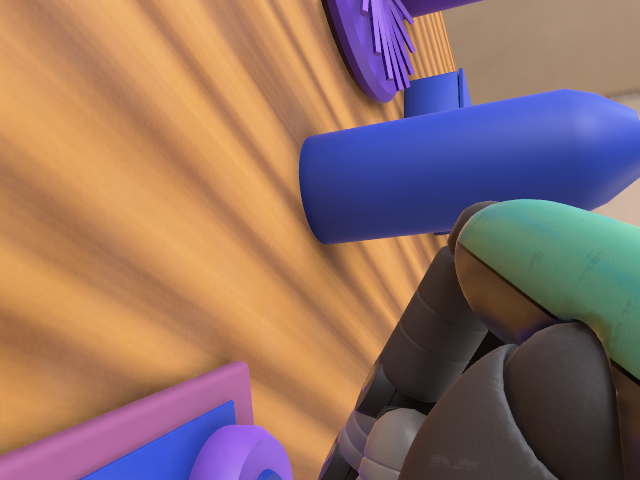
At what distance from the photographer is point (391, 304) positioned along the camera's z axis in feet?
1.66

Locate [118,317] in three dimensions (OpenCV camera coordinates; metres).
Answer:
(-0.064, 0.025, 0.186)

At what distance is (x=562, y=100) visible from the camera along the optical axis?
298mm

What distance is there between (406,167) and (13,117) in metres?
0.21

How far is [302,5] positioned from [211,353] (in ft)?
0.81

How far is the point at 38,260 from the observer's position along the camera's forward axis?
16.0 cm

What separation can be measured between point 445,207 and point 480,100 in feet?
6.62

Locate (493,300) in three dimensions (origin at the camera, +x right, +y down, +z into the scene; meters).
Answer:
(0.037, 0.013, 0.124)

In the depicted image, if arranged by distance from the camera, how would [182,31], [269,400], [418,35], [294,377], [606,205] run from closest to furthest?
[182,31]
[269,400]
[294,377]
[418,35]
[606,205]

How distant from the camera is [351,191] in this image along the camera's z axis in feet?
1.08

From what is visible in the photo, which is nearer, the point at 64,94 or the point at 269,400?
the point at 64,94

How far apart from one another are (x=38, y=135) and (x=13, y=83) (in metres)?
0.01

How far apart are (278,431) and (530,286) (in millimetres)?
200

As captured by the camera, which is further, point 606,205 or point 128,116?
point 606,205

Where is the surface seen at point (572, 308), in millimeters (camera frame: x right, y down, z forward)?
(42, 11, 97)

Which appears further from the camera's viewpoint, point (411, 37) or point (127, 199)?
point (411, 37)

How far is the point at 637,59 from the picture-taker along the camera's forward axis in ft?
6.44

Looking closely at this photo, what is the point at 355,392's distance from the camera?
39.2cm

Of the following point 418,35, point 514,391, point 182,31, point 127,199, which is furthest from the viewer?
point 418,35

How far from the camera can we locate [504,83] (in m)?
2.11

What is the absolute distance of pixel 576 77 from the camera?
2056mm

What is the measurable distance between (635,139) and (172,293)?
235 millimetres

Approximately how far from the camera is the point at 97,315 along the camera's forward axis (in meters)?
0.18
